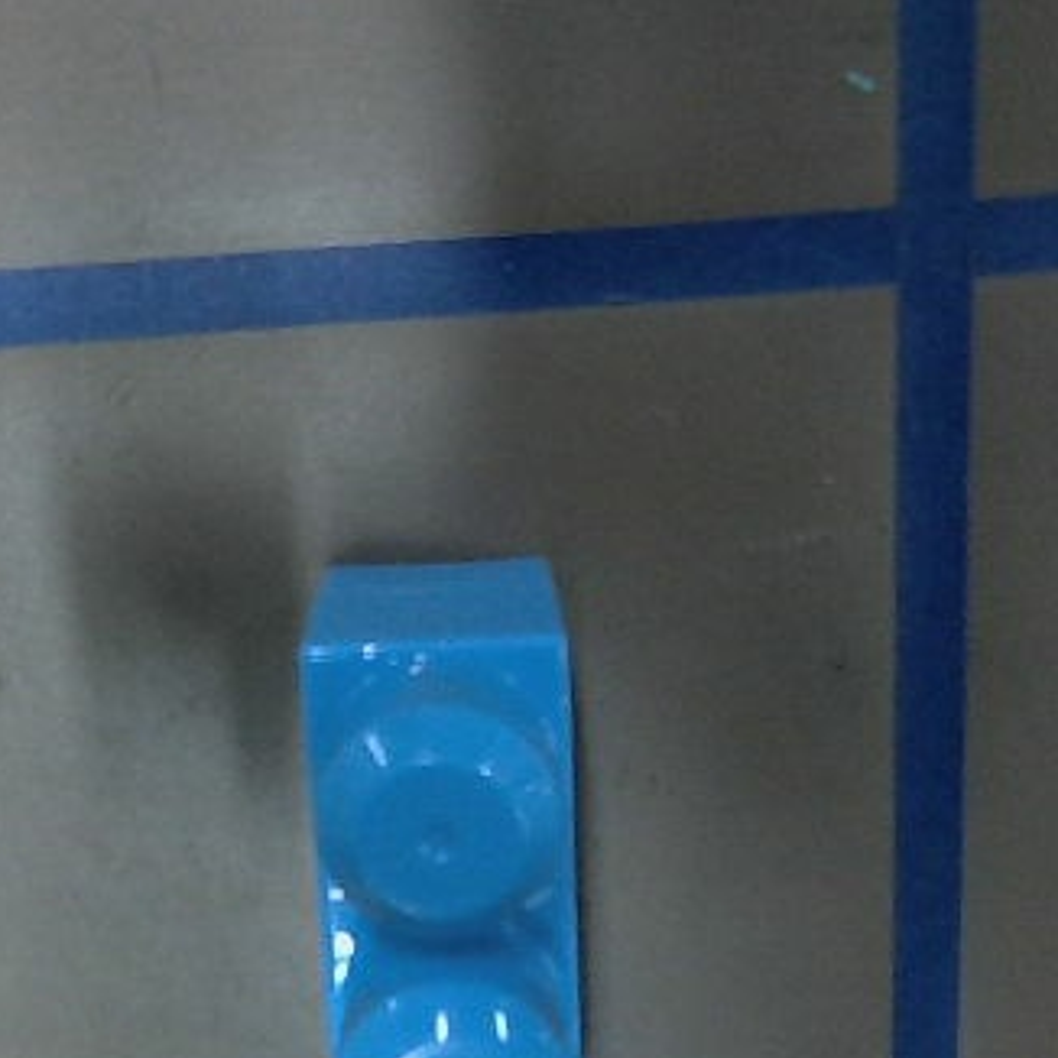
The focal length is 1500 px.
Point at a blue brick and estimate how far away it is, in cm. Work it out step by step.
Location: (436, 666)
Opposite edges: (326, 972), (575, 961)
Apparent size = sqrt((575 - 326)**2 + (972 - 961)**2) = 249 px
Physical size ~ 3.0 cm
Depth = focal length * physical size / apparent size = 1500 * 3.0 / 249 = 18.1 cm
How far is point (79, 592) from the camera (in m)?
0.193
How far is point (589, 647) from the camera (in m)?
0.196
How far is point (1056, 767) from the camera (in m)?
0.202
